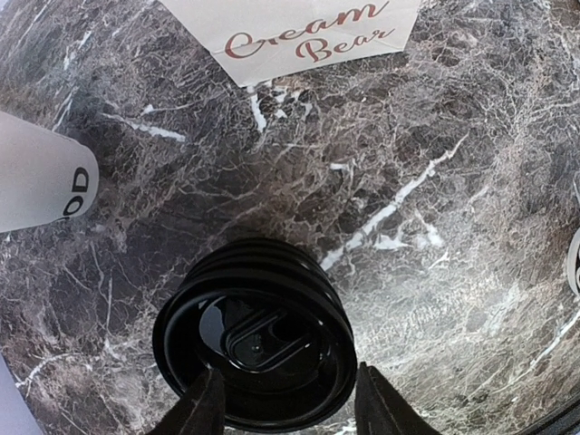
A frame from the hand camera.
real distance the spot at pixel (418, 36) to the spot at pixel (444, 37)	0.020 m
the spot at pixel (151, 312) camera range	0.209 m
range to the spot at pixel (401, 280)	0.179 m
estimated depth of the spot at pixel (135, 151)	0.207 m
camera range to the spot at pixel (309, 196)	0.187 m
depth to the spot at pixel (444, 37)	0.168 m
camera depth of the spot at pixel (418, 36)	0.171 m
